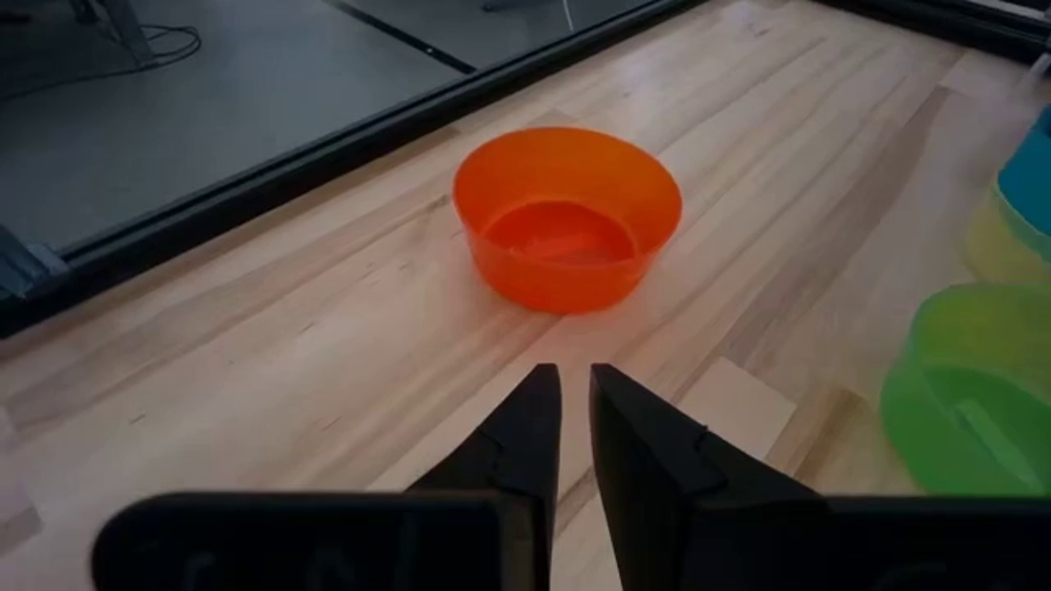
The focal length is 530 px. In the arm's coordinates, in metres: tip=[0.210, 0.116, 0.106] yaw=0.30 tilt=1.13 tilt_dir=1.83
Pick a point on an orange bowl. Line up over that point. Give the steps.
Orange bowl: at (567, 199)
Spot straight below the gripper: (535, 581)
Offset right in the image: about 0.021 m
Offset up in the image: about 0.219 m
Image right, in the arm's axes = (cos(yaw), sin(yaw)) = (cos(0.30), sin(0.30)) = (0.955, 0.296)
Image up, in the arm's axes = (-sin(yaw), cos(yaw)) = (-0.296, 0.955)
Move = offset right * image right + offset up * image up = 0.021 * (0.955, 0.296) + 0.219 * (-0.296, 0.955) = (-0.045, 0.215) m
Goal = tip + move = (0.210, 0.116) + (-0.045, 0.215) = (0.165, 0.331) m
Length of the move = sqrt((-0.045)^2 + 0.215^2) = 0.220 m
Lined up already (within 0.02 m)? 0.220 >= 0.02, so no
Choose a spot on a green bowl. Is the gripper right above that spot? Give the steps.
Green bowl: at (964, 401)
Spot straight below the gripper: (535, 581)
Offset right in the image: about 0.203 m
Offset up in the image: about 0.077 m
Image right, in the arm's axes = (cos(yaw), sin(yaw)) = (cos(0.30), sin(0.30)) = (0.955, 0.296)
Image up, in the arm's axes = (-sin(yaw), cos(yaw)) = (-0.296, 0.955)
Move = offset right * image right + offset up * image up = 0.203 * (0.955, 0.296) + 0.077 * (-0.296, 0.955) = (0.171, 0.134) m
Goal = tip + move = (0.210, 0.116) + (0.171, 0.134) = (0.381, 0.250) m
Length of the move = sqrt(0.171^2 + 0.134^2) = 0.217 m
Lined up (within 0.02 m)? 0.217 >= 0.02, so no
